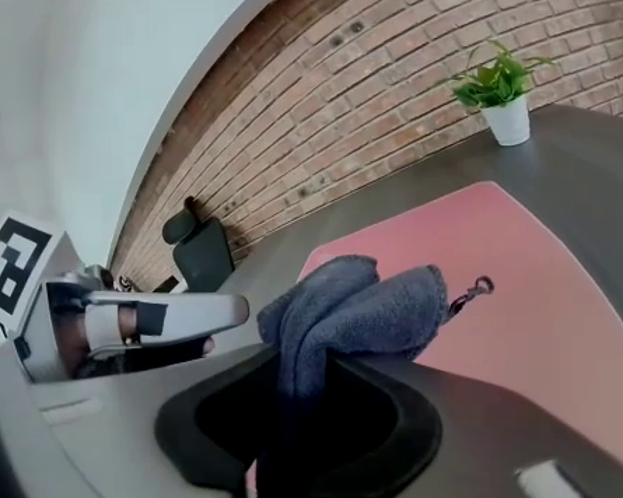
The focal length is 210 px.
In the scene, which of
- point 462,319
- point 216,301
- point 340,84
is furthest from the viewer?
point 340,84

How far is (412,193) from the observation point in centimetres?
45.1

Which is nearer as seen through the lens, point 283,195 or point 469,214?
point 469,214

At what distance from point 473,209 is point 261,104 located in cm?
72.1

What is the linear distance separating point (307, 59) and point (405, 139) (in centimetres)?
39.4

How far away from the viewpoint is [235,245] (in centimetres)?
110.8

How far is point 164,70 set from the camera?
50.5 centimetres

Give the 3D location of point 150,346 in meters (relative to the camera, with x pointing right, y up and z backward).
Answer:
(-0.093, -0.058, -0.099)

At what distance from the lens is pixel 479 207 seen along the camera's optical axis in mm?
273

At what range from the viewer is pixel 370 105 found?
54.8cm

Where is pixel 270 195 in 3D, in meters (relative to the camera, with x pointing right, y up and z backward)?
(-0.169, 0.225, -0.852)

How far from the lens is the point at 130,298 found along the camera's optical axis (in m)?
0.10

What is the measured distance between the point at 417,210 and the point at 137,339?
0.43 meters

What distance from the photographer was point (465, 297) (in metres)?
0.19

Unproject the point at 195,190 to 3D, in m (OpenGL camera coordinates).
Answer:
(-0.603, 0.299, -0.986)

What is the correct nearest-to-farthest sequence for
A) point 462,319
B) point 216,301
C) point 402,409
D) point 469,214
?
point 402,409, point 216,301, point 462,319, point 469,214

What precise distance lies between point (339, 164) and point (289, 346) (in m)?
0.69

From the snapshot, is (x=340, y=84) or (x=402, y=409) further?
(x=340, y=84)

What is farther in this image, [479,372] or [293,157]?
[293,157]

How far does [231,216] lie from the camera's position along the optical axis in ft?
3.27

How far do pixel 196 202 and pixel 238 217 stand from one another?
0.930ft

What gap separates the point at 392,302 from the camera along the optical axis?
0.322ft

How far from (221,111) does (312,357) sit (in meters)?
0.92
